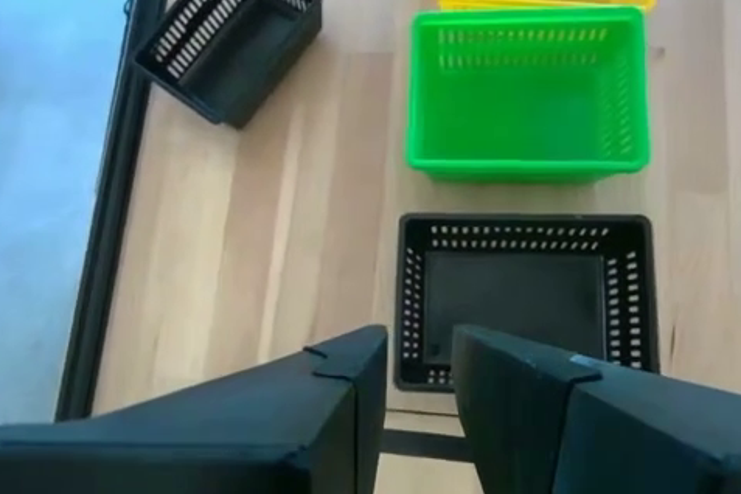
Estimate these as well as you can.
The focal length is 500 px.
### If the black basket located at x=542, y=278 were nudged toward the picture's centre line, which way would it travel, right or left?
Left.

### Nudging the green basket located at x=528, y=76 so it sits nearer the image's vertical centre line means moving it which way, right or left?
Left.

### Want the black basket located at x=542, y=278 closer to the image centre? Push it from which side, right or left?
Right.

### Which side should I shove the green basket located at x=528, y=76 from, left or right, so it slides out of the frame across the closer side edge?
Left.

